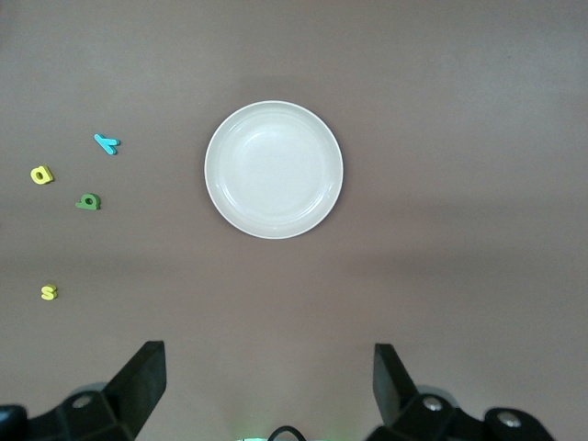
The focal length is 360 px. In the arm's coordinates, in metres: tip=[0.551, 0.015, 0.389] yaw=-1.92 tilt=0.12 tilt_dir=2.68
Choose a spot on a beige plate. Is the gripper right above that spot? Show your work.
Beige plate: at (275, 170)
Where the gripper would land: (289, 201)
Error right in the picture ≈ -0.021 m
Error up in the picture ≈ 0.048 m
Picture right, in the arm's axes = (cos(yaw), sin(yaw)) = (cos(-1.92), sin(-1.92)) = (-0.342, -0.940)
Picture up, in the arm's axes = (-sin(yaw), cos(yaw)) = (0.940, -0.342)
Move = error right · picture right + error up · picture up = -0.021 · (-0.342, -0.940) + 0.048 · (0.940, -0.342) = (0.052, 0.003) m
Goal = tip + move = (0.551, 0.015) + (0.052, 0.003) = (0.603, 0.018) m
Length of the move = √(0.052² + 0.003²) = 0.052 m
Lined up (within 0.02 m)? 0.052 ≥ 0.02, so no
